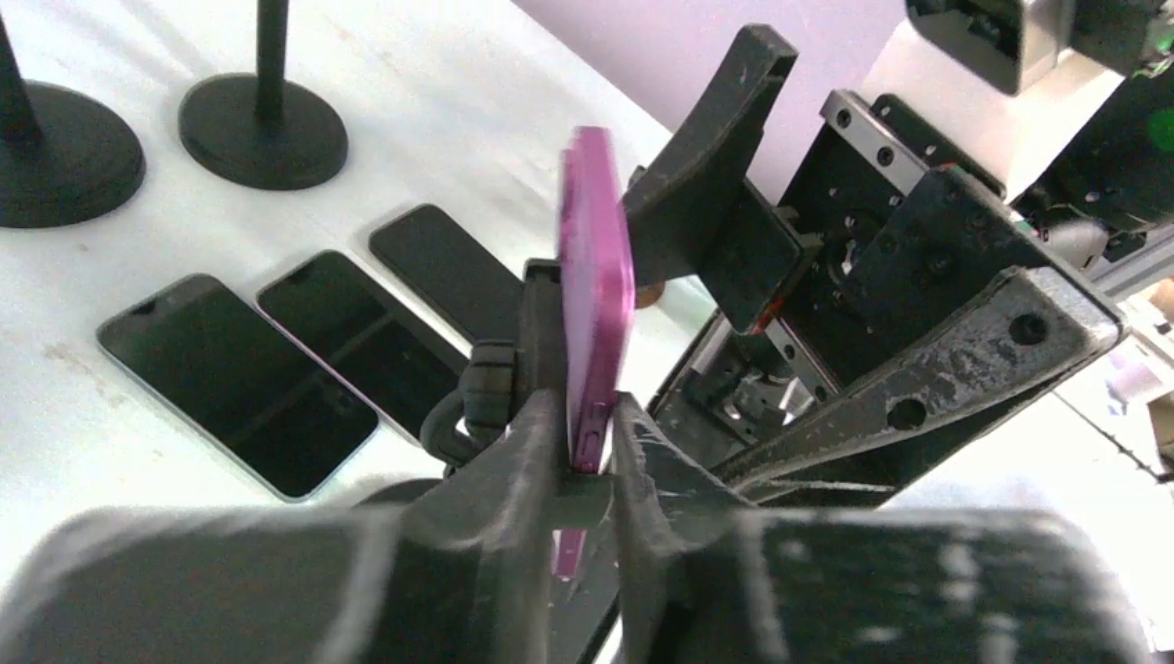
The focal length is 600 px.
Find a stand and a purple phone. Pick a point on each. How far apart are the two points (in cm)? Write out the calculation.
Stand: at (262, 132), depth ~ 43.1 cm
Purple phone: at (593, 222), depth ~ 11.8 cm
Difference in the image plane ~ 27.1 cm
Depth difference = 43.1 - 11.8 = 31.3 cm
Total distance = sqrt(difference in the image plane**2 + depth difference**2) = sqrt(27.1**2 + 31.3**2) = 41.4 cm
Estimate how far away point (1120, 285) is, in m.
0.635
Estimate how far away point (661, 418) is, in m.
0.456
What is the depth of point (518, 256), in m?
0.494
